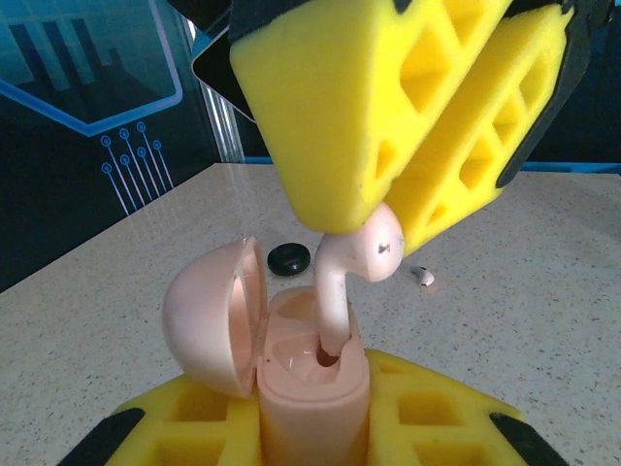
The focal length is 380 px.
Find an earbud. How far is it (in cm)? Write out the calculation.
Location: (337, 291)
Edge pixels: (316, 317), (389, 208)
Apparent size = √((389 - 316)² + (317 - 208)²) = 131 px
Actual size ≈ 2.6 cm
Depth = focal length · actual size / apparent size = 380 · 2.6 / 131 = 7.5 cm
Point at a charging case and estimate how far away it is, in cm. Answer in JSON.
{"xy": [312, 382], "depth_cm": 6.7}
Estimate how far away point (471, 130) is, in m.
0.07
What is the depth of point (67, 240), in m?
0.56
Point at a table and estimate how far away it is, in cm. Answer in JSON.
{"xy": [543, 291], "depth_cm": 33.7}
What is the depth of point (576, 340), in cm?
28.7
